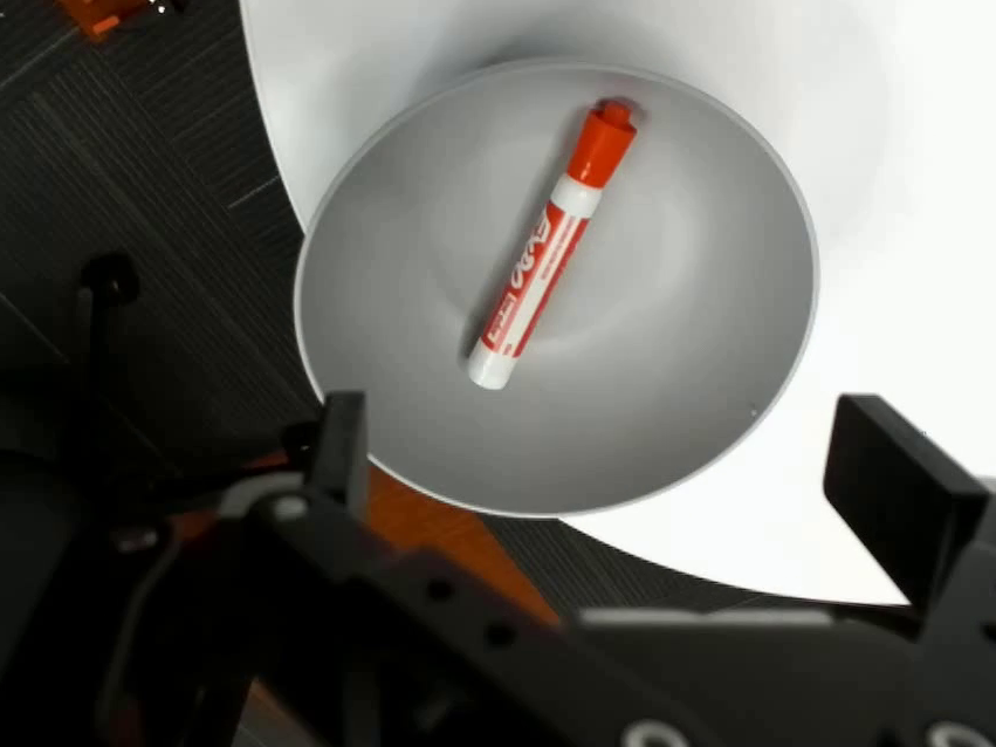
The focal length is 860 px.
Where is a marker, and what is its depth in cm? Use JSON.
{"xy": [551, 244], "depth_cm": 30.3}
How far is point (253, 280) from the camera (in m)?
1.17
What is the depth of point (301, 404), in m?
1.27
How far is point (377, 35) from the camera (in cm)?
29.6
